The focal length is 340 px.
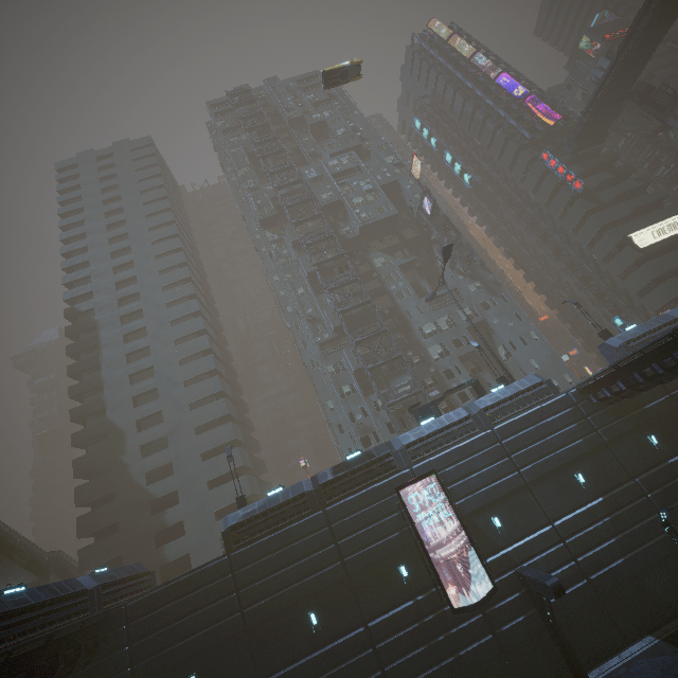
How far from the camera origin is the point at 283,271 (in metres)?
46.8

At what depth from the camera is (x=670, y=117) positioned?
42.1m

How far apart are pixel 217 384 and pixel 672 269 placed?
56.4 metres

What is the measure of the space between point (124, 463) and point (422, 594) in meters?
32.6

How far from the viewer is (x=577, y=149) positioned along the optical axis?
4881 cm

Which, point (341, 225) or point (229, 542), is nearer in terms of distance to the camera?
point (229, 542)

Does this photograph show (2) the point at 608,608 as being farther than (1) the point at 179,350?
No

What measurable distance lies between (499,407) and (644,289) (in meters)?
35.9

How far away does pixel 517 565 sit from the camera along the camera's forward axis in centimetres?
1905

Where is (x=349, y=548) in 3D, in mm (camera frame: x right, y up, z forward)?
(582, -12103, 19609)

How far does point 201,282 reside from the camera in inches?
2132

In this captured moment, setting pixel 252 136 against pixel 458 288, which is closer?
pixel 458 288

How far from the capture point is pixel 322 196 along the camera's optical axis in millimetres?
49000

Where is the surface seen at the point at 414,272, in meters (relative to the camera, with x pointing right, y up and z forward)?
(10.66, 9.32, 47.72)

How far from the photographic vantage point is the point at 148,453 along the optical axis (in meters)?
36.8

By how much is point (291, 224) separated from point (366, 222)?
10.3m

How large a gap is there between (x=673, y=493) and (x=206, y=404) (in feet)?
132

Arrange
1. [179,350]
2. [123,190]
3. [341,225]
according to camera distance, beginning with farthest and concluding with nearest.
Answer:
[123,190], [341,225], [179,350]

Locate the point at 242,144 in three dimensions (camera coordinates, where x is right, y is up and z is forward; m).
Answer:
(-17.16, 34.41, 60.00)

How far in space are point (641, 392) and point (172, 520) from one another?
40092mm

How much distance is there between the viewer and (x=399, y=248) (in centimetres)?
4772

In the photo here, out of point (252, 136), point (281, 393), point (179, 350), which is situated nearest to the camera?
point (179, 350)

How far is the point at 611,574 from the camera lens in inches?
727
